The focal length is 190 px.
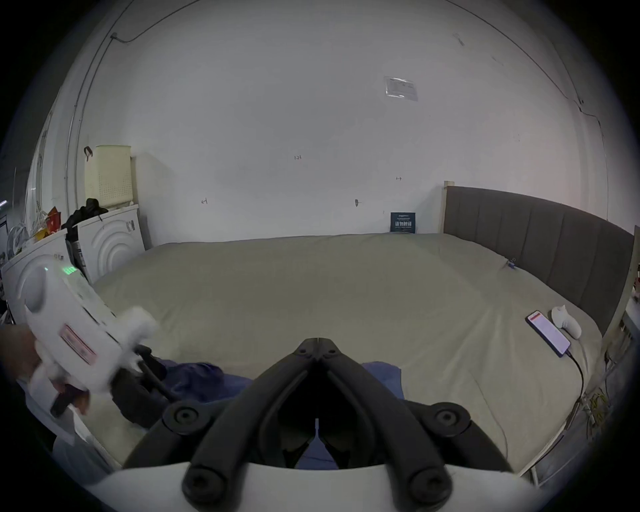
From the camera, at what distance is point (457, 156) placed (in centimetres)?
95.3

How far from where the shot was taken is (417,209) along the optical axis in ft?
3.580

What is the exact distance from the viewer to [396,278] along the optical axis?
539mm

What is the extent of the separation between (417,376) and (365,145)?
3.665 ft

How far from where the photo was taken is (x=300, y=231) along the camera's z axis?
3.723 ft

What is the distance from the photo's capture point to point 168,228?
1.110 metres

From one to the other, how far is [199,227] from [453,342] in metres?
1.413

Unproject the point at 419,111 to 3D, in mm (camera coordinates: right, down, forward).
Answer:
(639, -931, 867)

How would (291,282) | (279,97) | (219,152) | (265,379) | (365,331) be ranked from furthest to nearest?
(219,152) → (279,97) → (291,282) → (365,331) → (265,379)

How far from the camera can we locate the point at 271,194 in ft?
3.474

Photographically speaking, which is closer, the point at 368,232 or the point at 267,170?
the point at 267,170

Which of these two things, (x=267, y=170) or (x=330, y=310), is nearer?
(x=330, y=310)

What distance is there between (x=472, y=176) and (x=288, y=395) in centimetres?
157.8

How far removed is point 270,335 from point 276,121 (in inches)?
43.78

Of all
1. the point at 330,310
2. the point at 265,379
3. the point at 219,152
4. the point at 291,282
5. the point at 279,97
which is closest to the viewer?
the point at 265,379

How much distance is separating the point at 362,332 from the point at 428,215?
42.20 inches

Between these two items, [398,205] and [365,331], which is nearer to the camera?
[365,331]

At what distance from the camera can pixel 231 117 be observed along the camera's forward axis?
88.3cm

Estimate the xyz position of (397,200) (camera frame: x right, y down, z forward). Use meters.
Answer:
(0.478, -0.348, 1.076)

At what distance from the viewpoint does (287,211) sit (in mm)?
1094

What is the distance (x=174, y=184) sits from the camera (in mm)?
1006

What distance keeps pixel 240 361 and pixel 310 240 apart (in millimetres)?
759

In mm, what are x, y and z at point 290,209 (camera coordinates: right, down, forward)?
(-175, -278, 1092)
